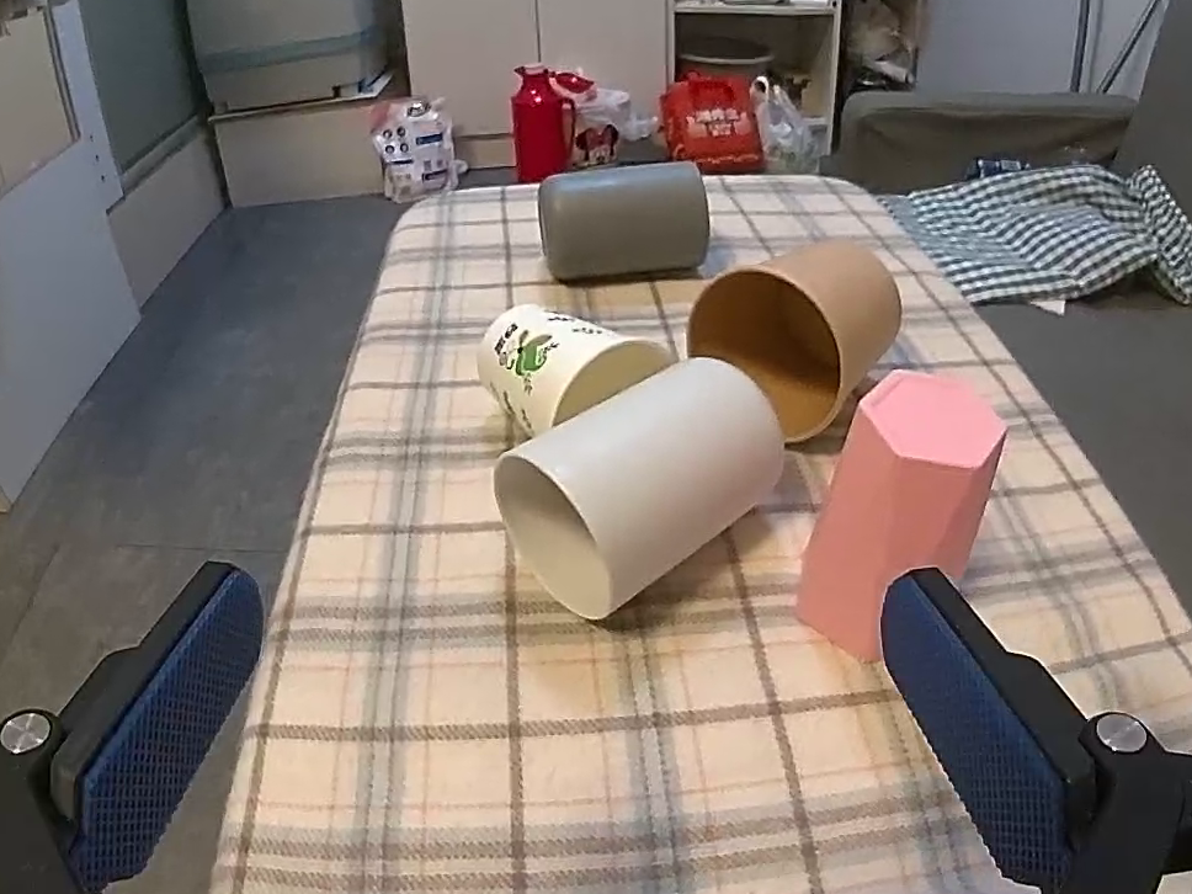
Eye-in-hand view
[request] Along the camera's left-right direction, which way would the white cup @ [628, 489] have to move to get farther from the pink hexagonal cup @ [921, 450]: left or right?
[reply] left
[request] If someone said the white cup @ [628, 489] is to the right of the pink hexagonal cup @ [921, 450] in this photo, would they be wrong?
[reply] yes
